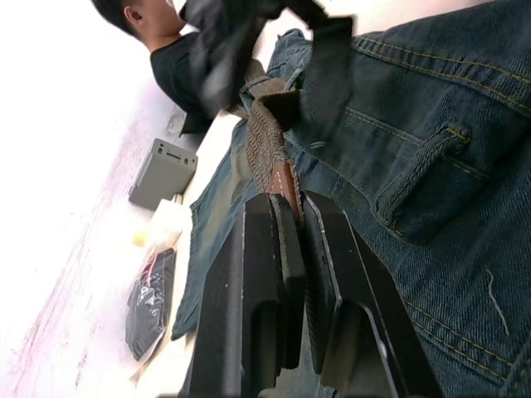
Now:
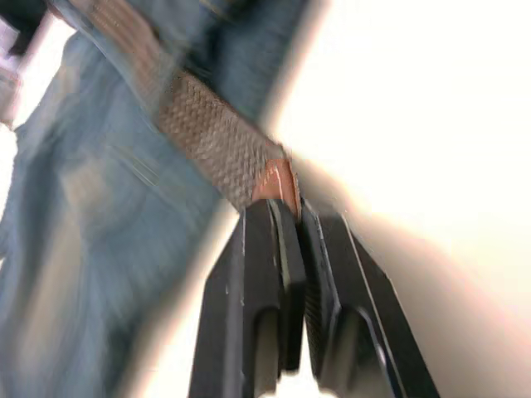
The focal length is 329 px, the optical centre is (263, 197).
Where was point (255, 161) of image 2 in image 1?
moved
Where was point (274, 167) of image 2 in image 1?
moved
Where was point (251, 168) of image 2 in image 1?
moved
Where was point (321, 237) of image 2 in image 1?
on the gripper
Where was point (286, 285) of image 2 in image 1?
on the gripper
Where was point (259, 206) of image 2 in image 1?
on the gripper
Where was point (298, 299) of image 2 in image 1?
on the gripper
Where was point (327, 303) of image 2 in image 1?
on the gripper
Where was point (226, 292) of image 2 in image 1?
on the gripper
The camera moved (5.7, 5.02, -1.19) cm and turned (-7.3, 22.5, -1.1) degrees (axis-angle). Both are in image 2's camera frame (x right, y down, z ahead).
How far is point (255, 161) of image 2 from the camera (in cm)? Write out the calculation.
Same point in image 1: it moved, so can't triangulate
Depth by eye ≈ 11.5 cm
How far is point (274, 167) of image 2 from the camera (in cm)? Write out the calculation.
Same point in image 1: it moved, so can't triangulate
Depth by eye ≈ 10.4 cm
